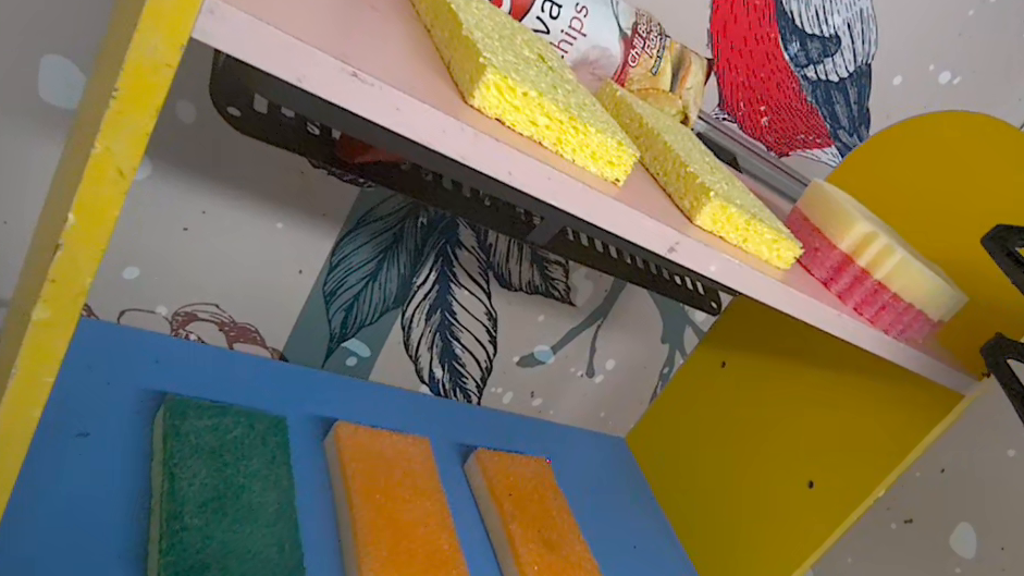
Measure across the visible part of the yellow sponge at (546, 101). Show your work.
True span: about 11.6 cm
Opposite edges: (413, 6), (633, 163)
Apparent span = sqrt((633 - 413)^2 + (163 - 6)^2) = 270 px
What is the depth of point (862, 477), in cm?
52.6
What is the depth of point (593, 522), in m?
0.590
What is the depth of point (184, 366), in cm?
46.5
